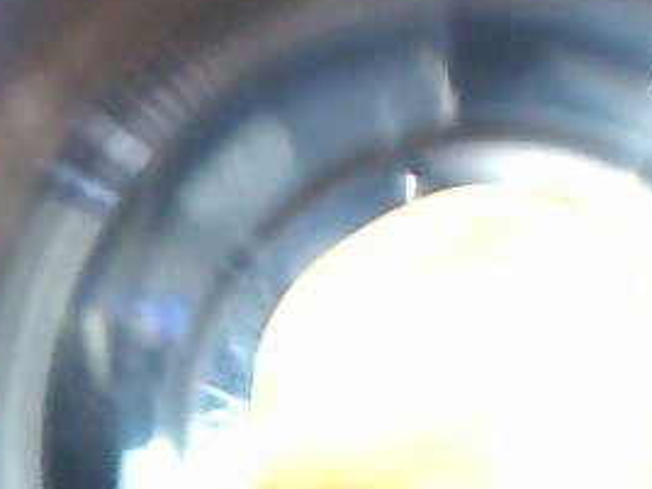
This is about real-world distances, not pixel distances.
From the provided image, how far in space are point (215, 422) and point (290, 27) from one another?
8.2 centimetres

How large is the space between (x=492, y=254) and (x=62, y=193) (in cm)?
11.5

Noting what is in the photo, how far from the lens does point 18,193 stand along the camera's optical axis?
19.9 cm

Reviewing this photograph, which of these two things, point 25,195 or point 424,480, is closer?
point 424,480

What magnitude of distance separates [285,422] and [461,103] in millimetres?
134

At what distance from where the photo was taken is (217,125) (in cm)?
21.8

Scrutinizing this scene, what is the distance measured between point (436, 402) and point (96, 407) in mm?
135

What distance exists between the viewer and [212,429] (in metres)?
0.232

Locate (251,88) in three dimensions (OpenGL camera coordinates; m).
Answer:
(-0.014, 0.030, -0.217)

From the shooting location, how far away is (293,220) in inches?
9.30

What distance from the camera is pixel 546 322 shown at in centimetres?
10.6

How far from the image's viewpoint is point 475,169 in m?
0.235

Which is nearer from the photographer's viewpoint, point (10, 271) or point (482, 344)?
point (482, 344)

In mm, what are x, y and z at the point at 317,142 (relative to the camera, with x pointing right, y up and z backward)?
(-2, 21, -230)

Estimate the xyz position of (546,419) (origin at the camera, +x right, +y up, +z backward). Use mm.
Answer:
(21, -17, -103)

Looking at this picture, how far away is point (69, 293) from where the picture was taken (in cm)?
21.6

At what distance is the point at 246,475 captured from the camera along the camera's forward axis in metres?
0.108

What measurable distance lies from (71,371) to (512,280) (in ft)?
0.434

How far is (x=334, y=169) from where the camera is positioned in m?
0.234

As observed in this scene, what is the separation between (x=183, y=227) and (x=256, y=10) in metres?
0.048
